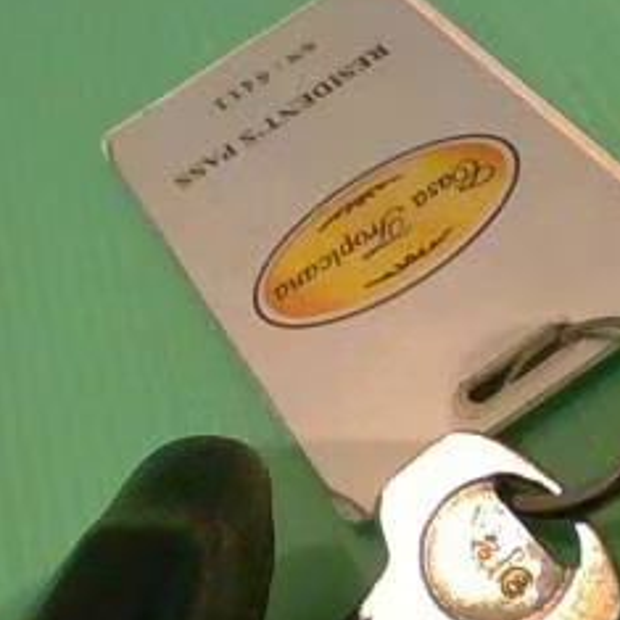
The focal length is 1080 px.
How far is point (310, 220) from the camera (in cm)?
14.9
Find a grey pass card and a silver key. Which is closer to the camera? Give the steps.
Grey pass card: pixel (389, 225), depth ≈ 14.3 cm
Silver key: pixel (470, 579), depth ≈ 11.0 cm
Comparison: 11.0 < 14.3
Answer: silver key
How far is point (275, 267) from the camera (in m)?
0.146
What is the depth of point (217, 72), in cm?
17.4
